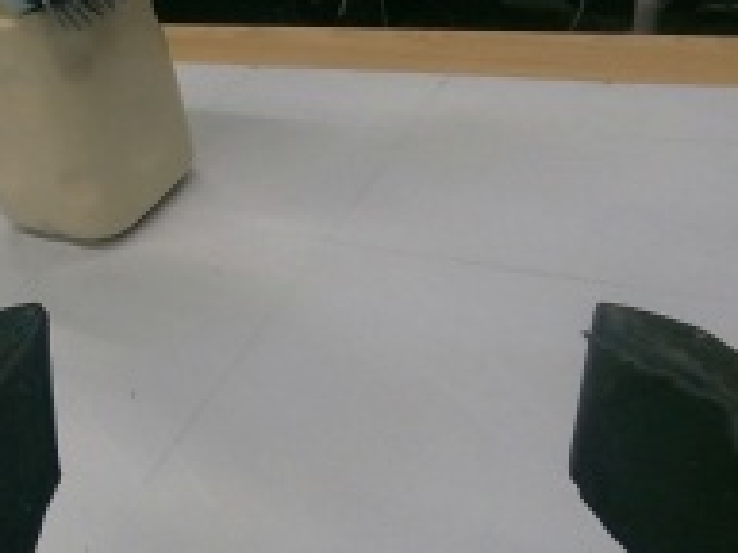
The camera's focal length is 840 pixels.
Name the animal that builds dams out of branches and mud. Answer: The beaver builds dams out of branches and mud.
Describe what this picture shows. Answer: A beige, block-shaped object with something bluish on top stands at the upper left of a pale surface, with two dark gripper fingers reaching in from the sides.
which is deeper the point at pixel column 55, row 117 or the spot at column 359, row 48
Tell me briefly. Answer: The spot at column 359, row 48 lies farther out.
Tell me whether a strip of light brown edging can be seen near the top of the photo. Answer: Yes, a light brown strip runs along near the top.
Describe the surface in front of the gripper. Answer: It is a flat, whitish surface with faint lines or creases across it.
